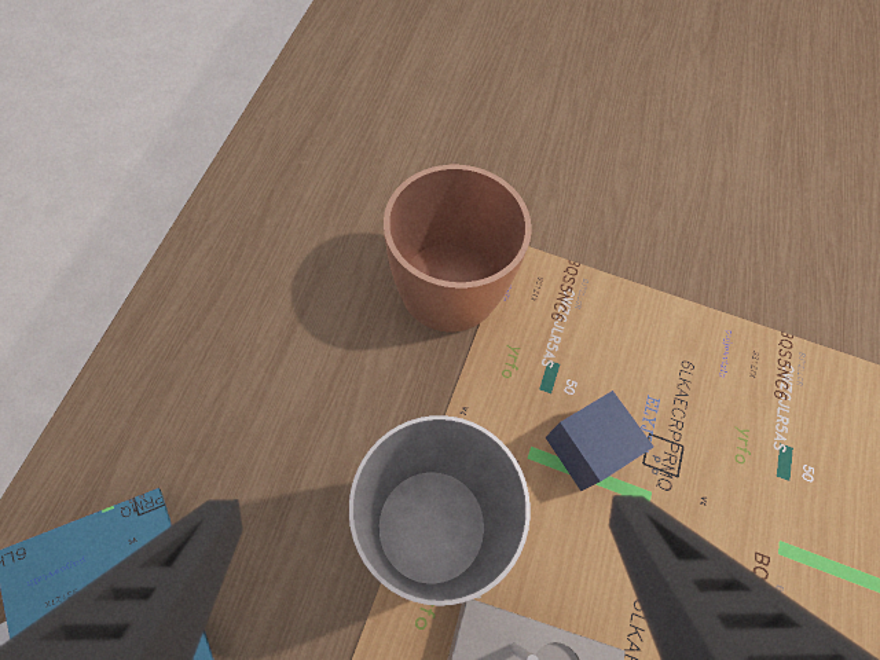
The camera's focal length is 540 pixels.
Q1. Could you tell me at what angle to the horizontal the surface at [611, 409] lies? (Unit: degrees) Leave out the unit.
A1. 0

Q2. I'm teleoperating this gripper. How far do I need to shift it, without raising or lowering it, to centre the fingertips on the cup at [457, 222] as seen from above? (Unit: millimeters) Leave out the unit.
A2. 188

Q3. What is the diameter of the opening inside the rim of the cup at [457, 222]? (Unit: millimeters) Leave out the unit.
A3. 84

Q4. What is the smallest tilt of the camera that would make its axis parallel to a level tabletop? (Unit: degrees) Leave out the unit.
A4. 66

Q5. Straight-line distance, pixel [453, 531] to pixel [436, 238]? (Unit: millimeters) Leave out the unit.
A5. 207

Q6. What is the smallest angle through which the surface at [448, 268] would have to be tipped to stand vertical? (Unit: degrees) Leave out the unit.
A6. 90

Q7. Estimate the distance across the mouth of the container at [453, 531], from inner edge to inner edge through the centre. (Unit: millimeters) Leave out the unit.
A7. 73

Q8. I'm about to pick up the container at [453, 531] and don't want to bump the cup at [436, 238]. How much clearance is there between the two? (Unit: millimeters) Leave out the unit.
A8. 87

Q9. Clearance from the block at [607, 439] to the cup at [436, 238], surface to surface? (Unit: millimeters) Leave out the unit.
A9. 86

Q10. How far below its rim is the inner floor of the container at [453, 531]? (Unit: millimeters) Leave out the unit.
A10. 114

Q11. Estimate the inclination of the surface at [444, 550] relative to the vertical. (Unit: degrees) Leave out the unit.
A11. 90

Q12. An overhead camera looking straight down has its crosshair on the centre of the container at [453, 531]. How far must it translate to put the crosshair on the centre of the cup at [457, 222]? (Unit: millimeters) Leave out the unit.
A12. 170

